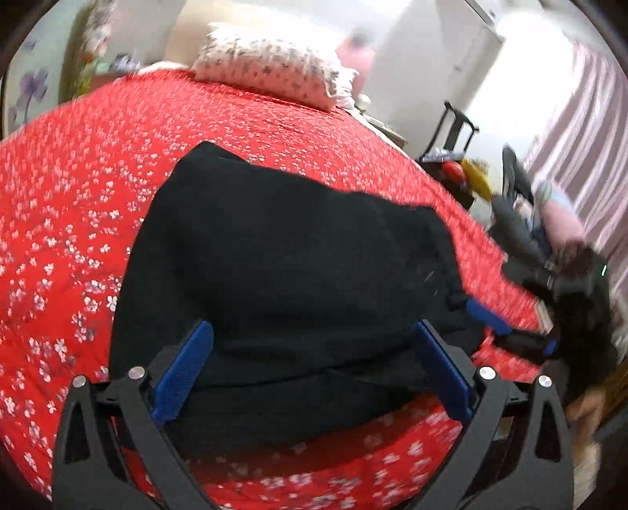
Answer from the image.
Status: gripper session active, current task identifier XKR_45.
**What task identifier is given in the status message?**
XKR_45

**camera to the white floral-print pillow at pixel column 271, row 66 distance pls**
31.6 inches

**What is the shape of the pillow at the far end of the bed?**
The pillow is roughly rectangular, with ruffled edges.

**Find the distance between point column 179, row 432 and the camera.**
3.2 inches

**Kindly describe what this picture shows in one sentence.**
The picture shows a black piece of fabric lying on a bed with a red floral cover, with gripper jaws bearing blue pads in the foreground.

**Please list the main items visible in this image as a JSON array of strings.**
["bed", "red floral bedspread", "black cloth", "patterned white pillow", "striped curtain", "dark chair", "gripper jaws with blue pads"]

